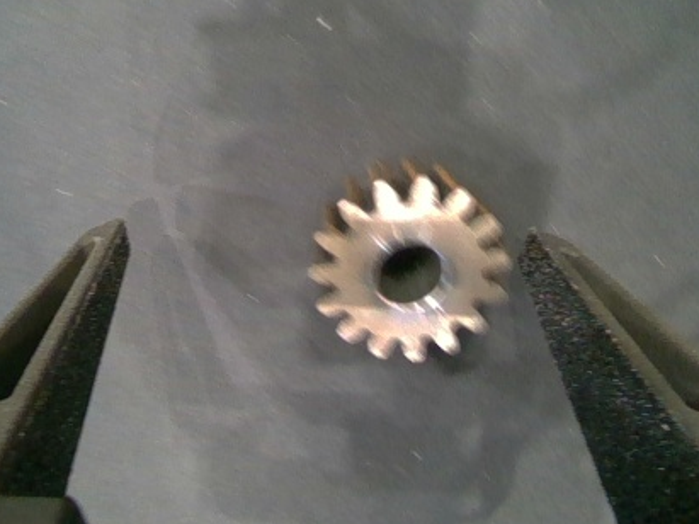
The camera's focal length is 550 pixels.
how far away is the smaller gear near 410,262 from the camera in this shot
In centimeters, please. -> 12.6 centimeters.
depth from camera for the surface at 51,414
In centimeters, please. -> 7.7 centimeters.
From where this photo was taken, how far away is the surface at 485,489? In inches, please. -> 7.0 inches.
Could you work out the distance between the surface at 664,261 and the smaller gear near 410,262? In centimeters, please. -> 7.1 centimeters.
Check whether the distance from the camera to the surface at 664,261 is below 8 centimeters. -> No.
